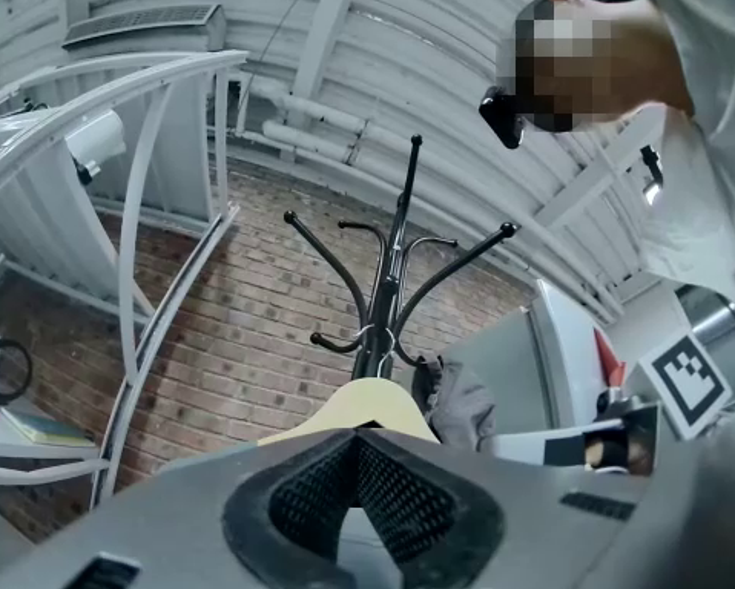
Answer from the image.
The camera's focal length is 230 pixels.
Quick one: the point at (246, 373) or the point at (313, 151), which is farther out from the camera?
The point at (313, 151)

Report the depth value at the point at (551, 264).
1709 mm

Need depth of the point at (149, 217) from the camera.
741 mm

Figure out whether the point at (234, 356) or the point at (358, 204) is nearer the camera.
The point at (234, 356)

How far do you reckon the point at (246, 373) is from the point at (313, 151)?
1137 mm

distance camera the point at (229, 189)
1042 mm

